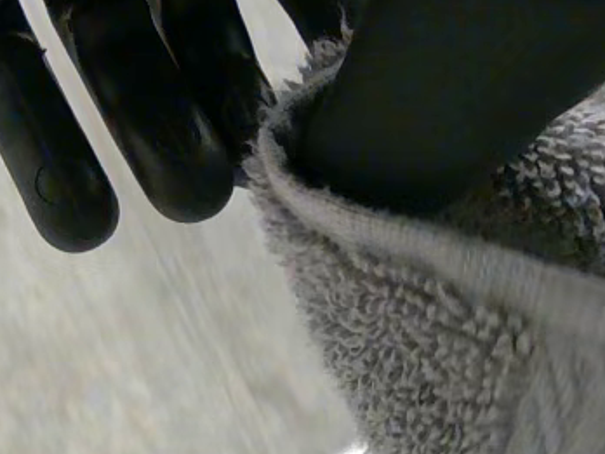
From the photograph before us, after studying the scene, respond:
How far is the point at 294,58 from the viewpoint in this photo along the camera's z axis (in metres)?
0.81

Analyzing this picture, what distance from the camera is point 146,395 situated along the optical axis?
705 millimetres

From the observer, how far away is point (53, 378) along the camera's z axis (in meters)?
0.68

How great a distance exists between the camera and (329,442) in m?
0.77

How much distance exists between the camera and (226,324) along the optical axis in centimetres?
74.5

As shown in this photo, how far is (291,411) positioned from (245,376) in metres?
0.07

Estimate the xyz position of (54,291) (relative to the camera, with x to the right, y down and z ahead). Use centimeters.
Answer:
(-25.4, 6.6, 68.7)

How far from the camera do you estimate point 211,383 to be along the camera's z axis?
0.73 meters

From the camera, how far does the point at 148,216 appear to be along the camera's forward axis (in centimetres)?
73.1

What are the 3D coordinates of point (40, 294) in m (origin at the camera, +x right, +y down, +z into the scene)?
(-0.266, 0.069, 0.681)

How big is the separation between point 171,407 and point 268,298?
0.16m

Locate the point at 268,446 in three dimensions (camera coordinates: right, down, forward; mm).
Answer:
(-37, 240, 743)

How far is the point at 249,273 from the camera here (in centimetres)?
76.2

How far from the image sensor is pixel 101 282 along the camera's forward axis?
27.73 inches

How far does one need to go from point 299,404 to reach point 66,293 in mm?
281
